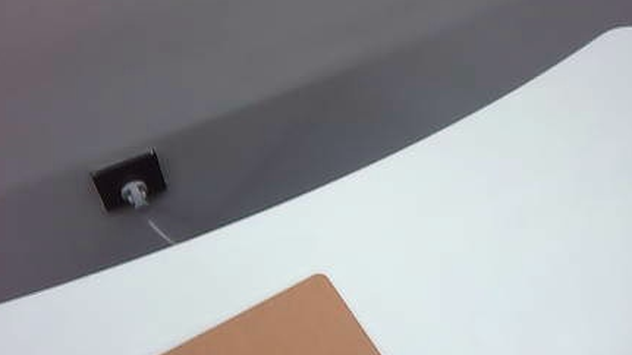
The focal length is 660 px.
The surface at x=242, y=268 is 0.0 cm above the tabletop.
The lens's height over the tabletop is 44.1 cm.
